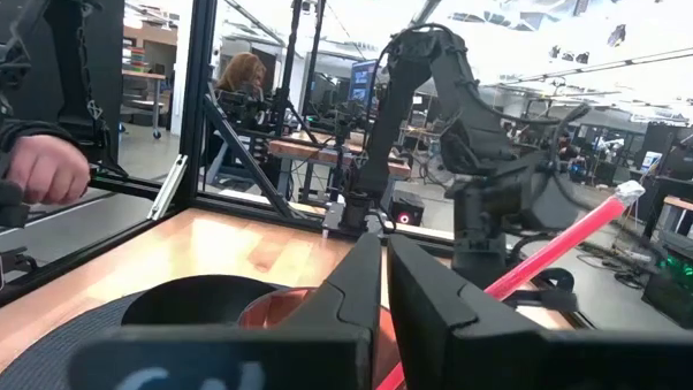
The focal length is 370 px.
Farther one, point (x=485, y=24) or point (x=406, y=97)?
point (x=485, y=24)
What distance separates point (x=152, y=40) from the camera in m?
approx. 4.33 m
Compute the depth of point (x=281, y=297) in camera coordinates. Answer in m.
approx. 0.21 m
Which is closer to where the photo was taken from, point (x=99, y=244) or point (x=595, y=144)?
point (x=99, y=244)
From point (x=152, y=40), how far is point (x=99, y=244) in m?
approx. 4.64 m
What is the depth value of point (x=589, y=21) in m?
approx. 4.45 m
